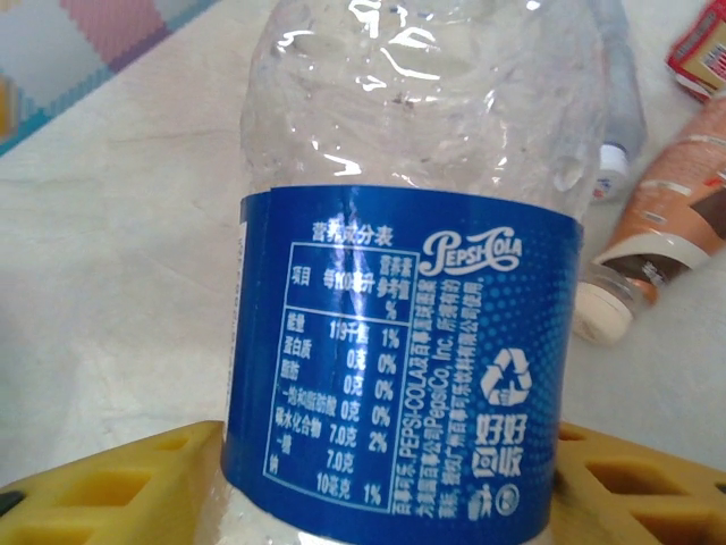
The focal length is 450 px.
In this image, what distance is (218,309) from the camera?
30.2 centimetres

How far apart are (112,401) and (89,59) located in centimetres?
41.9

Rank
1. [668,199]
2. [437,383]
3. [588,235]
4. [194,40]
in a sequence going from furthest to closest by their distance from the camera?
1. [194,40]
2. [588,235]
3. [668,199]
4. [437,383]

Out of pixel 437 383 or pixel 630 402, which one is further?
pixel 630 402

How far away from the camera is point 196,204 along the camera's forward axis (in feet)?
1.165

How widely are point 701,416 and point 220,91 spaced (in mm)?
438

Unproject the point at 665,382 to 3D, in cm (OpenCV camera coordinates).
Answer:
(15.8, 5.5, 22.6)

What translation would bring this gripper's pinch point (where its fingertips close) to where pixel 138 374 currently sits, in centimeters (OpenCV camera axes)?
(-14.4, 3.0, 19.7)

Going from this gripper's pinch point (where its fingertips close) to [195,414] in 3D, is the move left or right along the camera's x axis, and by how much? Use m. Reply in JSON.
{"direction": "left", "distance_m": 0.099}

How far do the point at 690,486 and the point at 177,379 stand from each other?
27.5 cm

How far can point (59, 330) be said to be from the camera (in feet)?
1.049

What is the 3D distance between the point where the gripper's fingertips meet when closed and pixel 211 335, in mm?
223

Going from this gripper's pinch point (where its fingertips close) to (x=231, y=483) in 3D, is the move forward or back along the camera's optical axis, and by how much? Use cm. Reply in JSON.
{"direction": "back", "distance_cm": 3.2}

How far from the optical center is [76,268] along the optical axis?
347mm

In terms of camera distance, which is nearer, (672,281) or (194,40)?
(672,281)

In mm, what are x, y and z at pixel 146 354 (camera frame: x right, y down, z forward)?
(-140, 54, 295)

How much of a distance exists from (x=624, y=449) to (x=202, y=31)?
55.0cm

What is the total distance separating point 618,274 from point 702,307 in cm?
6.1

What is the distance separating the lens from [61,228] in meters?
0.373

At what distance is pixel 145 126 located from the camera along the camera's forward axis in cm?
41.9

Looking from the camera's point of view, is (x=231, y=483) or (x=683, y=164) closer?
(x=231, y=483)

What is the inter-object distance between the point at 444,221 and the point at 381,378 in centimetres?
1.9

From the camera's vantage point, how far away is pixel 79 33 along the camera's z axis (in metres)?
0.482

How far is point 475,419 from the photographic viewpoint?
0.169 feet

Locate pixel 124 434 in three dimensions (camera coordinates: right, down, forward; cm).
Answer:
(-14.3, 9.8, 27.1)

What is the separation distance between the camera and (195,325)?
299mm

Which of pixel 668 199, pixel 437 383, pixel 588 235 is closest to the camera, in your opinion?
pixel 437 383
